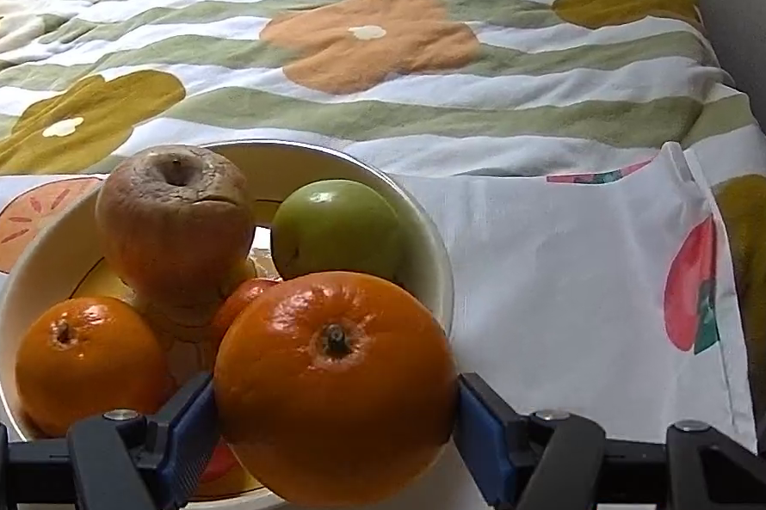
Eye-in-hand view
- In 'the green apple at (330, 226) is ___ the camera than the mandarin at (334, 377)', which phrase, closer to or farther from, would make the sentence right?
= farther from
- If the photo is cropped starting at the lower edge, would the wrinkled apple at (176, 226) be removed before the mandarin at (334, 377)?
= no
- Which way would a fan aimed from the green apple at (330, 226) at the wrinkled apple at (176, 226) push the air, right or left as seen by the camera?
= left
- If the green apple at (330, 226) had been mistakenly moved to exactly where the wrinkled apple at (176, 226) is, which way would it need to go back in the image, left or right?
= right
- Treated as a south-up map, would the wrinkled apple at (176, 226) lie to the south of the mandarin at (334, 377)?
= yes
